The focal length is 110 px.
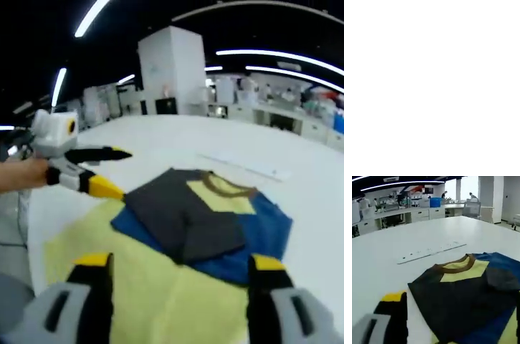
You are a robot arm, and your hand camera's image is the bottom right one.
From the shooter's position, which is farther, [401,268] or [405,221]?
[405,221]

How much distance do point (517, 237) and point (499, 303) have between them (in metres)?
0.497

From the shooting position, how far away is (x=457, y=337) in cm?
14.2

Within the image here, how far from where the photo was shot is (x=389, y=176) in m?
4.192

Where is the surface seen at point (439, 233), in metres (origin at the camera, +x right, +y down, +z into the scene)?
(0.020, -0.152, 0.602)

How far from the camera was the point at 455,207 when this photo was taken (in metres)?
2.522

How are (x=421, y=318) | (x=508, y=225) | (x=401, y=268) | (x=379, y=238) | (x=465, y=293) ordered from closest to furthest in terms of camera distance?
(x=421, y=318)
(x=465, y=293)
(x=401, y=268)
(x=379, y=238)
(x=508, y=225)

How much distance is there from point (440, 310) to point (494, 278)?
0.160 metres

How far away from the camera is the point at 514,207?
3.266 meters

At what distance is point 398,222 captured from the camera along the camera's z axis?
3002mm

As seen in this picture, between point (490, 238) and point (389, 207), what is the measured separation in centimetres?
386.8

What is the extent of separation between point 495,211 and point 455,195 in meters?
3.057

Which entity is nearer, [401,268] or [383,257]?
[401,268]

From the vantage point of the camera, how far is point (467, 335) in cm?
14.3

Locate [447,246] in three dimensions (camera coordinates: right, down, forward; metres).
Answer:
(0.046, -0.059, 0.451)

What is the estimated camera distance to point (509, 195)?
3249 mm

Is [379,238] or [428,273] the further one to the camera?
[379,238]

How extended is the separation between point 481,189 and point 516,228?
91.51 inches

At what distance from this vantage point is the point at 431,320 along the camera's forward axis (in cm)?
17.8

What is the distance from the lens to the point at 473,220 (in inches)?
33.75

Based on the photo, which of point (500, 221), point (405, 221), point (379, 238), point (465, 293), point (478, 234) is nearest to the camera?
point (465, 293)

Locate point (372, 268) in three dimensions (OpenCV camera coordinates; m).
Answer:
(-0.234, 0.037, 0.342)

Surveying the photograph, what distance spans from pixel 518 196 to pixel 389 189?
6910mm
